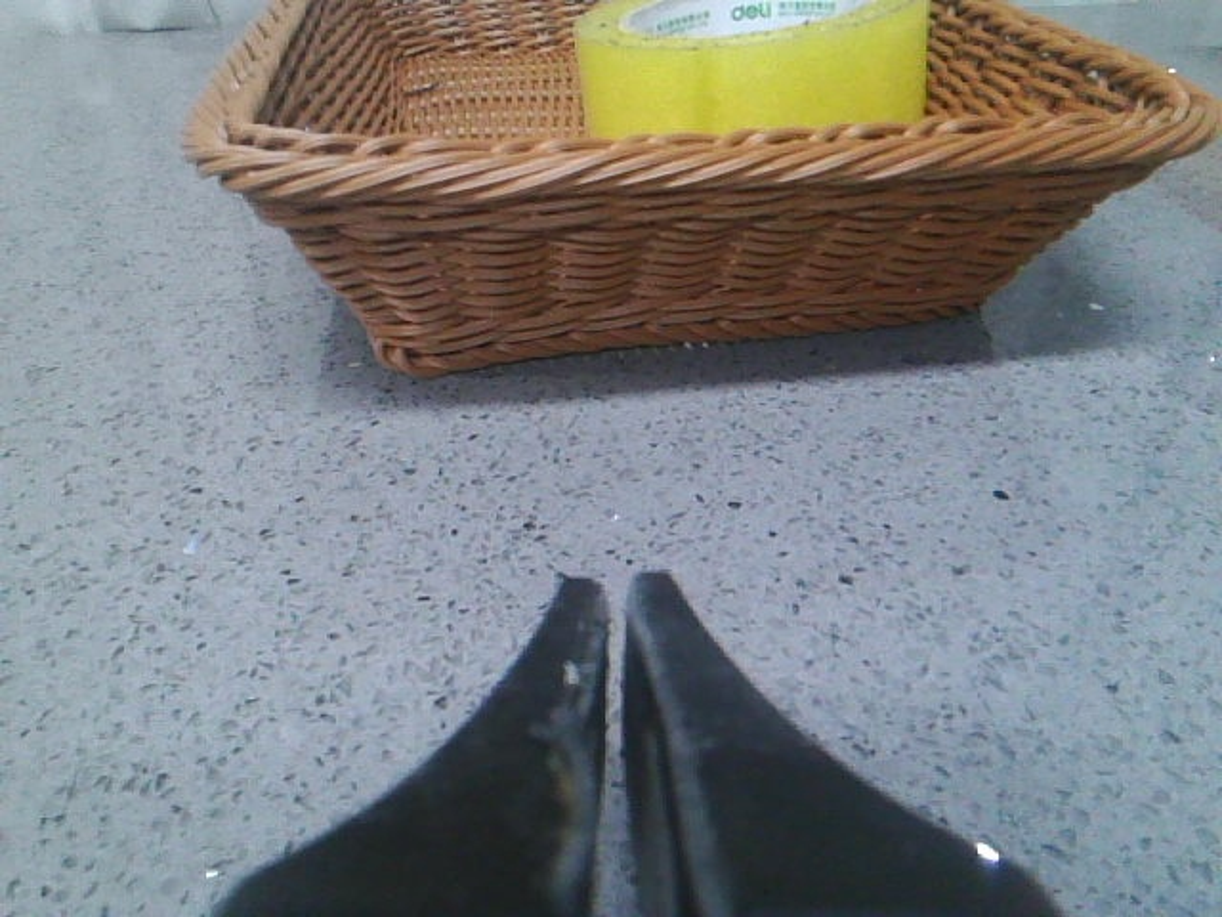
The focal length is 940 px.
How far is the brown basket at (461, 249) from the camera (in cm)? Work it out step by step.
Physical size ~ 19.5 cm
Edge pixels: (228, 188), (1121, 188)
Size in the image = 1121 - 228 = 893 px
Distance = focal length * physical size / size in the image = 940 * 19.5 / 893 = 20.5 cm
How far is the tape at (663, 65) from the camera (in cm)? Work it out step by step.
Physical size ~ 10.5 cm
Edge pixels: (579, 68), (925, 68)
Size in the image = 925 - 579 = 346 px
Distance = focal length * physical size / size in the image = 940 * 10.5 / 346 = 28.5 cm
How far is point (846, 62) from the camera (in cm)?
26.3
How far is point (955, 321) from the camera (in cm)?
27.2
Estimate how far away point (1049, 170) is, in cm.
20.7
